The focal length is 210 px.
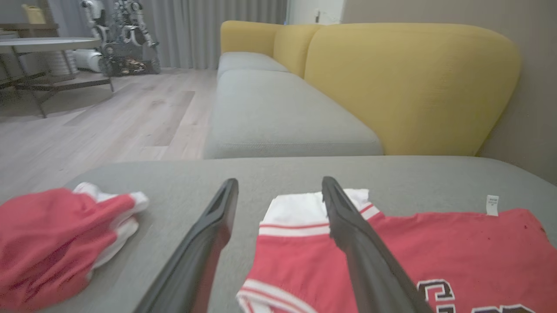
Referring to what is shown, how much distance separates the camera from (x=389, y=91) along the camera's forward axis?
2.332 feet

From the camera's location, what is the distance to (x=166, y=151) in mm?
1171

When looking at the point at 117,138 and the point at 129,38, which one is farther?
the point at 129,38

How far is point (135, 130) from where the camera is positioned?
1338 mm

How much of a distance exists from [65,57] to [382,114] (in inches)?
129.41

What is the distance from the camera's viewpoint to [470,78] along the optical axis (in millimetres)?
539

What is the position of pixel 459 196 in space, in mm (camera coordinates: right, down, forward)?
(322, 55, 367)

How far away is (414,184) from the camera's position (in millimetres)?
392

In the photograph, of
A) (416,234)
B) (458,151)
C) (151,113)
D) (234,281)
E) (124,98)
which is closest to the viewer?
(234,281)

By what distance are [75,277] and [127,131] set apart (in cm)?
139.8

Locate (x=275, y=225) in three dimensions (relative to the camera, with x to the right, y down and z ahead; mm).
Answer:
(-4, 76, 270)

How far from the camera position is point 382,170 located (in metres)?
0.43

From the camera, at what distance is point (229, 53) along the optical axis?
2.37m

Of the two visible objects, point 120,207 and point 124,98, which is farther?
point 124,98

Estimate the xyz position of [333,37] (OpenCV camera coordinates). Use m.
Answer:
(0.291, -0.685, 1.118)

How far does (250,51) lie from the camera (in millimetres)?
2599

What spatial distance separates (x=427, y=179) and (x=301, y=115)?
0.42m

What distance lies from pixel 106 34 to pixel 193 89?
65.37 inches

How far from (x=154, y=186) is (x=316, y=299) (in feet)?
0.95

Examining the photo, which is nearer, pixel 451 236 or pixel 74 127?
pixel 451 236

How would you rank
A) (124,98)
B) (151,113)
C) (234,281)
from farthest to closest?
1. (124,98)
2. (151,113)
3. (234,281)

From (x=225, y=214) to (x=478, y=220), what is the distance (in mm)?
403

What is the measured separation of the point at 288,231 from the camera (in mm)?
265
